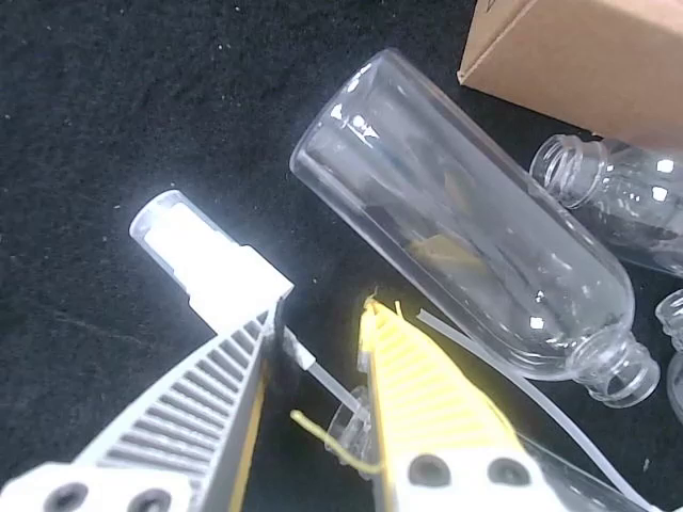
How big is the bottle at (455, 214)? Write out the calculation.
True size ~ 11.0 cm
Opposite edges: (332, 99), (648, 394)
Size in pixels = sqrt((648 - 332)**2 + (394 - 99)**2) = 432 px
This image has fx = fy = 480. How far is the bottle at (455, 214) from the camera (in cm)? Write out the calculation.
Depth = focal length * true size / size in pixels = 480 * 11.0 / 432 = 12.2 cm
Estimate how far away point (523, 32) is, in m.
0.126
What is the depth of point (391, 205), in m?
0.124
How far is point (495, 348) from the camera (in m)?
0.127
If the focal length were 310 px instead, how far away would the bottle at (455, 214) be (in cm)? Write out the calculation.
Depth = focal length * true size / size in pixels = 310 * 11.0 / 432 = 7.9 cm
